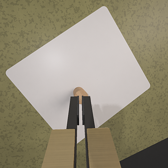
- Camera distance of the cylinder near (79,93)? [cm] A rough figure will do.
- 24 centimetres
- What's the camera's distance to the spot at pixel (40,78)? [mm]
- 292 millimetres
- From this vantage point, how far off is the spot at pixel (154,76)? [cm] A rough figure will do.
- 35 centimetres
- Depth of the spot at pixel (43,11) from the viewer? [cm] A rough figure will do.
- 28 centimetres
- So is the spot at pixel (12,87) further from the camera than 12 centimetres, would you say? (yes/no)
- Yes
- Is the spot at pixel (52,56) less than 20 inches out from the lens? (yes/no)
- Yes
